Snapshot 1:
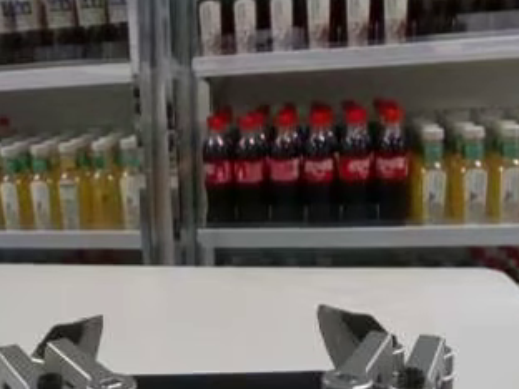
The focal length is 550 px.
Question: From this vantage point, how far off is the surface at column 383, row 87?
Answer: Roughly 142.2 cm from the viewpoint.

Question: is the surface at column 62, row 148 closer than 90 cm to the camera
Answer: Nope.

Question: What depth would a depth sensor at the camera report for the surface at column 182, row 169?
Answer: 113.9 cm or so.

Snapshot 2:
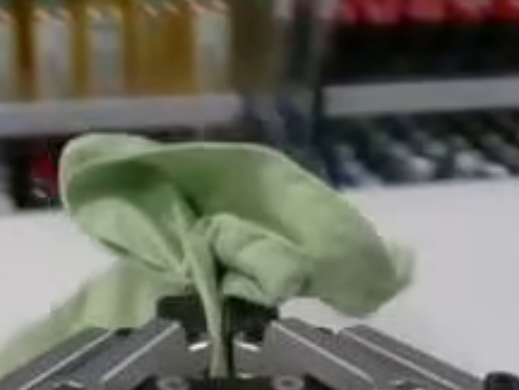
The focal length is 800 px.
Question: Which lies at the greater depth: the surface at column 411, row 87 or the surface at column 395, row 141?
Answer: The surface at column 395, row 141 is further away.

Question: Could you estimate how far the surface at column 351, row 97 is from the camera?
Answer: 114.4 cm from the camera.

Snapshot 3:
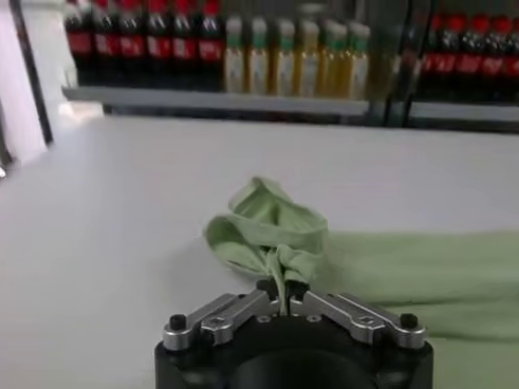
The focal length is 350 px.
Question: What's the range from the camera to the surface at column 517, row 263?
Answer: It's 29.0 cm away.

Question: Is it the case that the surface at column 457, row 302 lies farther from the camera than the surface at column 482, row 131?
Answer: Nope.

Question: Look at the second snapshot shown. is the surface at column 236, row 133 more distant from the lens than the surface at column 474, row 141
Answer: Nope.

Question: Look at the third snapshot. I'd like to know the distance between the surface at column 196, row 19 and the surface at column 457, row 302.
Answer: Around 94.3 cm, point to point.

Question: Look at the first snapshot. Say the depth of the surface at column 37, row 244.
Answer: About 118.5 cm from the camera.

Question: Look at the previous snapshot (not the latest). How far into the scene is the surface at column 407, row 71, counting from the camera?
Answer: I'd estimate 120.2 cm.

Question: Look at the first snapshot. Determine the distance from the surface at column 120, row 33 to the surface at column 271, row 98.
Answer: Looks like 43.4 cm.

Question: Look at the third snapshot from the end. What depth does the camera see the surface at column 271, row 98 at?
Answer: Somewhere near 143.8 cm.

